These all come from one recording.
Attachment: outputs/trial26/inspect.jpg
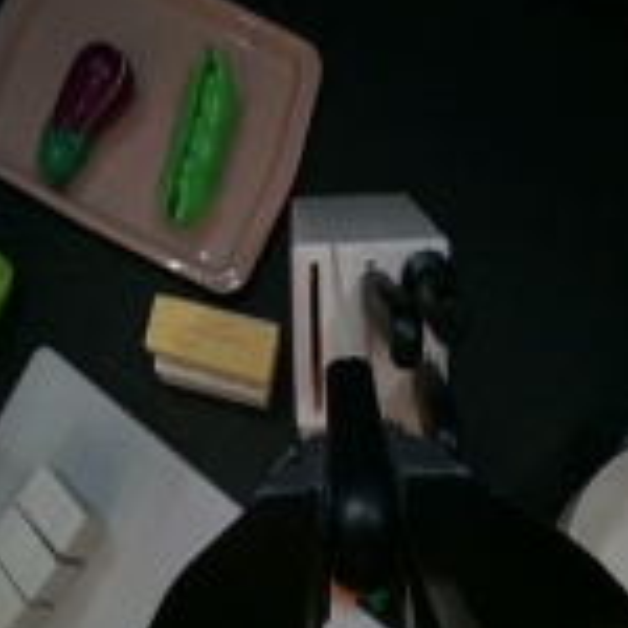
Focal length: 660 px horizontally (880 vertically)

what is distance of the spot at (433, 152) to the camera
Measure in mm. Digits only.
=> 451
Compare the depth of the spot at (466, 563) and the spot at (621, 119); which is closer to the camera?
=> spot at (466, 563)
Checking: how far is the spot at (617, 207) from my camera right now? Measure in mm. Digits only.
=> 438
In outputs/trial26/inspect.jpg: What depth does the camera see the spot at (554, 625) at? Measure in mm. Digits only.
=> 73
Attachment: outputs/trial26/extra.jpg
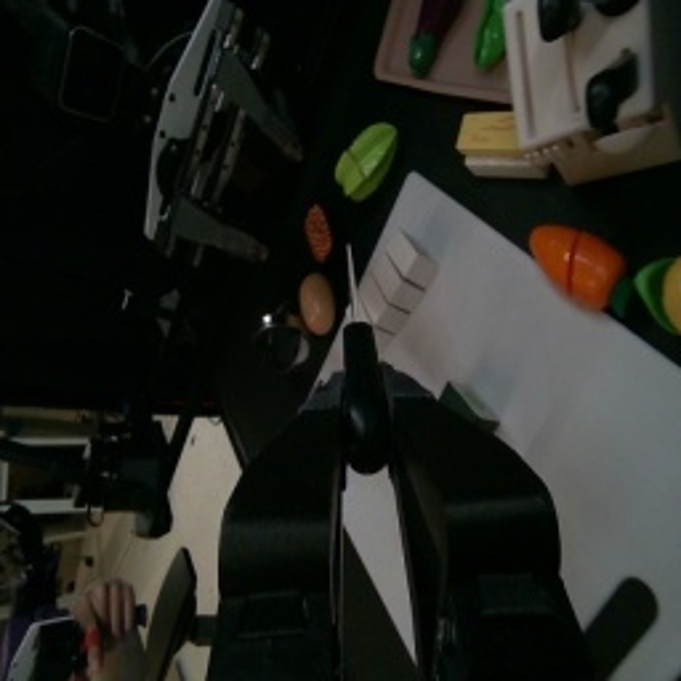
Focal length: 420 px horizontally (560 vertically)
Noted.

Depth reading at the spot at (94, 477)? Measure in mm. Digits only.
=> 717
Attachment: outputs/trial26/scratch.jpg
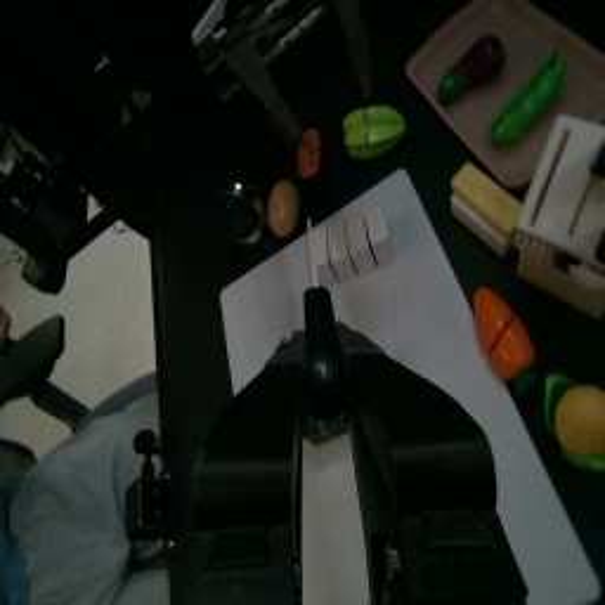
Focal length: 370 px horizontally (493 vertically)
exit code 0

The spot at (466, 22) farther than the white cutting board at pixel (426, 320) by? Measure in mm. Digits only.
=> 105
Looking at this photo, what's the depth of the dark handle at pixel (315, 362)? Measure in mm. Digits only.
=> 114
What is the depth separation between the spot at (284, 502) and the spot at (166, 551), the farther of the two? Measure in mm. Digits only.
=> 356
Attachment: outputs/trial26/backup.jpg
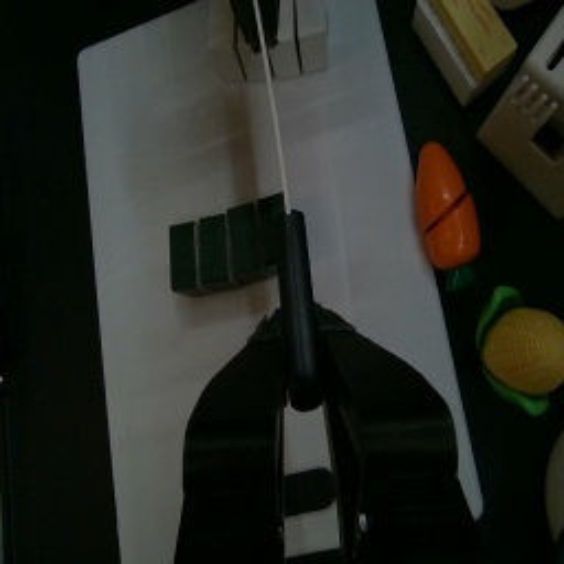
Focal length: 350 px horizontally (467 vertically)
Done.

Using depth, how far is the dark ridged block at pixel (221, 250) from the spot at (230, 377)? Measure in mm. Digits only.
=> 161
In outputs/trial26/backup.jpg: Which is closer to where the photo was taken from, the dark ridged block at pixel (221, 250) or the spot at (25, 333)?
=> dark ridged block at pixel (221, 250)
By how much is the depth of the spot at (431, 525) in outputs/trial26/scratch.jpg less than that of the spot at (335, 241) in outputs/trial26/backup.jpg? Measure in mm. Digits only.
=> 199
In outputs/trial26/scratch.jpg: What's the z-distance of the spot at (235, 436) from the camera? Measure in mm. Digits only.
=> 80
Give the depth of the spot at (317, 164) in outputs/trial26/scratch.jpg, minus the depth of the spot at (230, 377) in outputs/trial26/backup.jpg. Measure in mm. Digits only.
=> 390
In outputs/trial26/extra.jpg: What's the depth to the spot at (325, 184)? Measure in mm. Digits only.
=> 560
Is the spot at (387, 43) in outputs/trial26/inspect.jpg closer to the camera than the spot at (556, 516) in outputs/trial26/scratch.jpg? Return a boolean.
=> false
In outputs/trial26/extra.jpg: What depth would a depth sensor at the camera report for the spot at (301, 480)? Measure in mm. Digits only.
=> 83
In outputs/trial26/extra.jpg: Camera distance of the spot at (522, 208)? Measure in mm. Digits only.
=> 361
